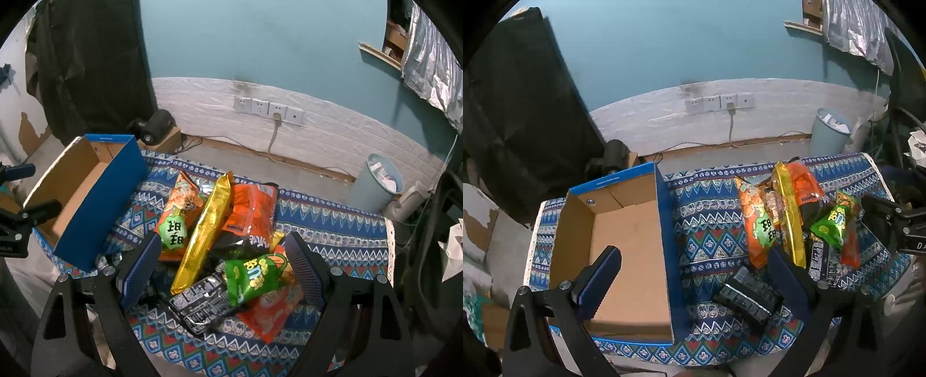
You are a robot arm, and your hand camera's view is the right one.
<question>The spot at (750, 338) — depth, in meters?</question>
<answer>0.208 meters.</answer>
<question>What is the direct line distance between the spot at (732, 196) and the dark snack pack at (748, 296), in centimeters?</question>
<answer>21.4 centimeters.</answer>
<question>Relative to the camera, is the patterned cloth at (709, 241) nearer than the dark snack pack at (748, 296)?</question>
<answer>No.</answer>
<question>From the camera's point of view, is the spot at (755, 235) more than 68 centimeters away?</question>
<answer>No.</answer>
